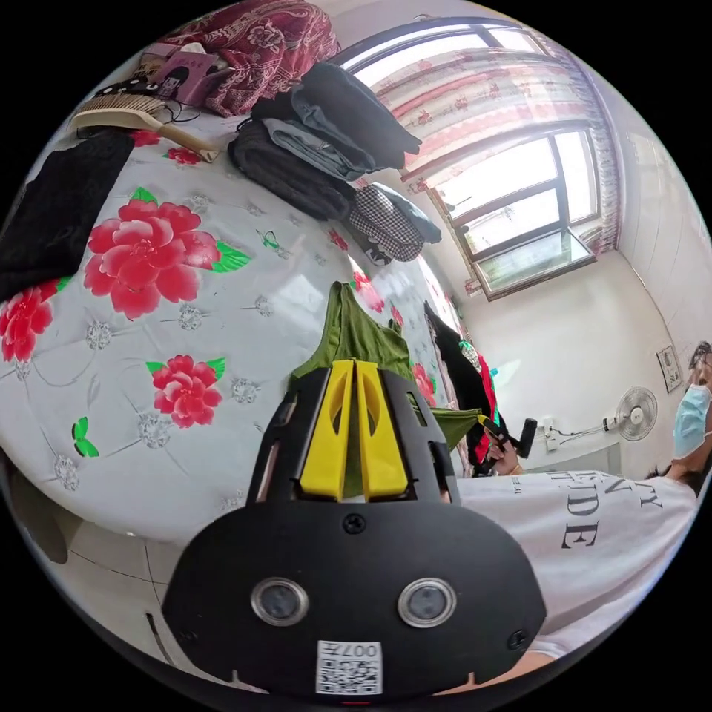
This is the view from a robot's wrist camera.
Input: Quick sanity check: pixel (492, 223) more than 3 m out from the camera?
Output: No.
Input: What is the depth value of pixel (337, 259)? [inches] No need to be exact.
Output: About 20 in.
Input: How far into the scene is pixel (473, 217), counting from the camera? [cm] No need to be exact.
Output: About 168 cm.
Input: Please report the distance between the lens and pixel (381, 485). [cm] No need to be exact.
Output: About 6 cm.
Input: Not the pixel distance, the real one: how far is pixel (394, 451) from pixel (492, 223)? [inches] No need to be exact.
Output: About 107 in.
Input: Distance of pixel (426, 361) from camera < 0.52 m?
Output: No.
